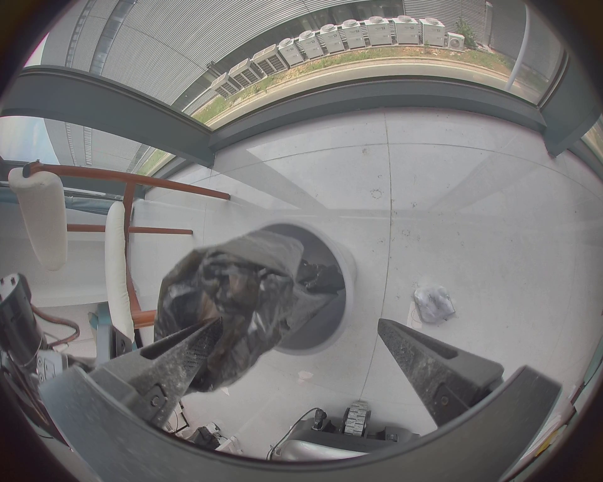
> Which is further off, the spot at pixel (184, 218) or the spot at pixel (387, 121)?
The spot at pixel (184, 218), it's more distant.
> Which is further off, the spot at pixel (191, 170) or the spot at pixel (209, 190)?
The spot at pixel (191, 170), it's more distant.
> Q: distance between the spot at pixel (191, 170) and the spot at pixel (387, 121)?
My estimate is 100.7 centimeters.
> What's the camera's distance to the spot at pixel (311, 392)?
Roughly 45.7 centimeters from the viewpoint.
